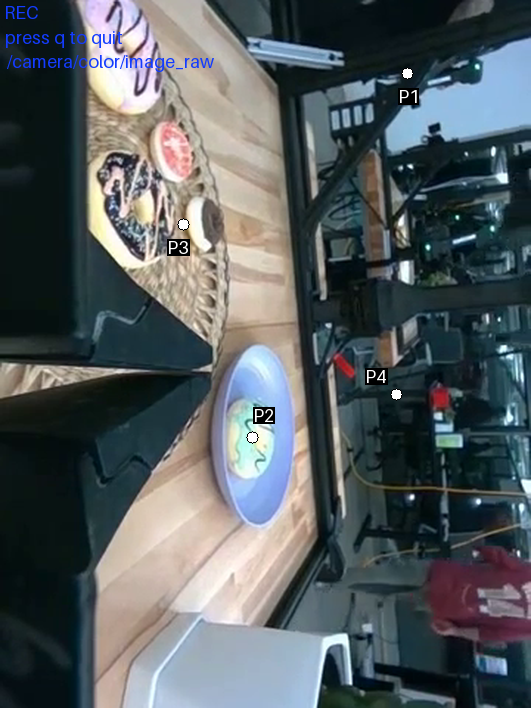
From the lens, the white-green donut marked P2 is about 19.5 inches away.
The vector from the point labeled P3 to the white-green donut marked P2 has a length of 8.7 inches.
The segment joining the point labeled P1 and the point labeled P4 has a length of 130.3 inches.
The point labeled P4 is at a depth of 149.4 inches.
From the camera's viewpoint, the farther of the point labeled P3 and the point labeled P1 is the point labeled P1.
